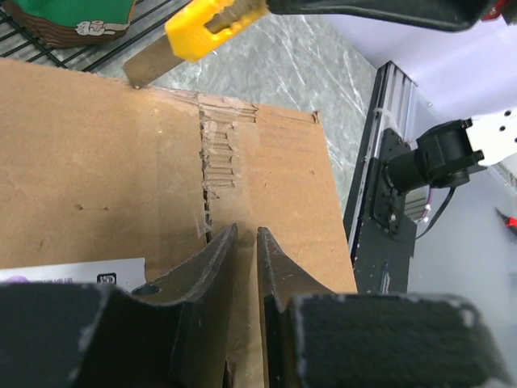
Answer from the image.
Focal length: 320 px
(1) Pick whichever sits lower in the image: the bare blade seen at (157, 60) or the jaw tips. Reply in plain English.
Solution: In the image, the jaw tips appear lower than the bare blade seen at (157, 60).
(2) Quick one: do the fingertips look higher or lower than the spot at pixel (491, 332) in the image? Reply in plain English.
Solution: The fingertips are higher in the image.
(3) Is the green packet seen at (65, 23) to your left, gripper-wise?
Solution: Yes.
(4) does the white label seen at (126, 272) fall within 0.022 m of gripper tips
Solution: No.
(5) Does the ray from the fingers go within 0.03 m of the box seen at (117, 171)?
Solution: No.
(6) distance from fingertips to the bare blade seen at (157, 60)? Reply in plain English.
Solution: 0.085 m.
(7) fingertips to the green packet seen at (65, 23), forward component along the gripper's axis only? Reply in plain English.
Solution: Approximately 0.215 m.
